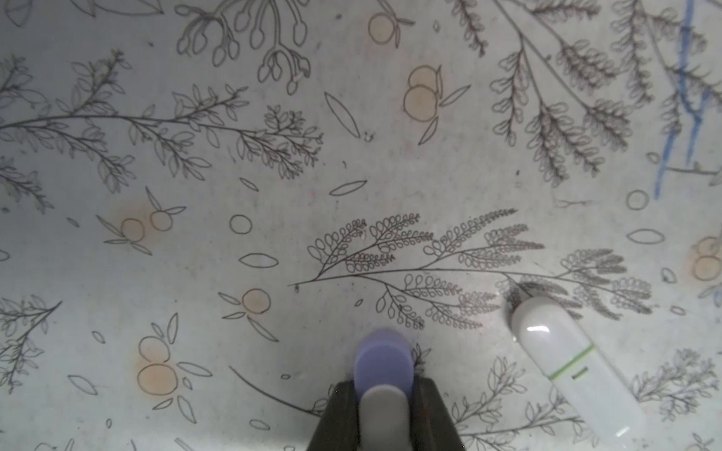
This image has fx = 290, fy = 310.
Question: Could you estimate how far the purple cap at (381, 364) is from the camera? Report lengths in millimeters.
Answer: The depth is 84 mm.

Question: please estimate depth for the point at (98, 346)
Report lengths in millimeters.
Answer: That's 94 mm.

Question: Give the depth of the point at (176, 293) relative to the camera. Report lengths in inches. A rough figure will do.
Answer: 4 in from the camera.

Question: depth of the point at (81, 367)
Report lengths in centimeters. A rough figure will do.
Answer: The depth is 10 cm.

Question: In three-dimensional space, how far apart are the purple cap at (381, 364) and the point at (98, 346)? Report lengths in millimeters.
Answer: Looks like 86 mm.

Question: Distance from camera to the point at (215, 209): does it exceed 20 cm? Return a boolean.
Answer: false

